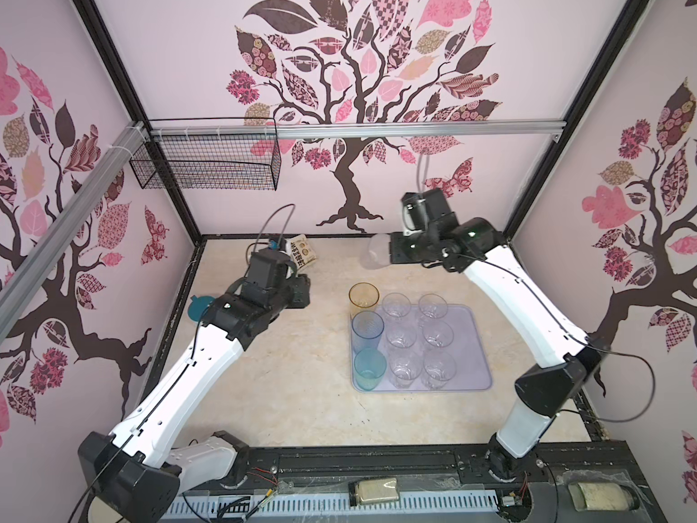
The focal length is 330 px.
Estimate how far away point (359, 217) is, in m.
1.23
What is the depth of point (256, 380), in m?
0.90
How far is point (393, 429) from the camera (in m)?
0.81
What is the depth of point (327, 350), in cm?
95.0
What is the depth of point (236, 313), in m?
0.50
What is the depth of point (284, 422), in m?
0.83
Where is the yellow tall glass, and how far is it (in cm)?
(363, 296), 90.8 cm
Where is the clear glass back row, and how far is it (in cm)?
(438, 333), 96.5 cm
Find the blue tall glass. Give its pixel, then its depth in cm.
(365, 323), 90.4 cm
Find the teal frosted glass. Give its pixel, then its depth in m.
(369, 365), 0.888 m
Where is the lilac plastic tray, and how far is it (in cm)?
(416, 347), 94.9 cm
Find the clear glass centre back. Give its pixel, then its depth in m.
(439, 370), 0.893 m
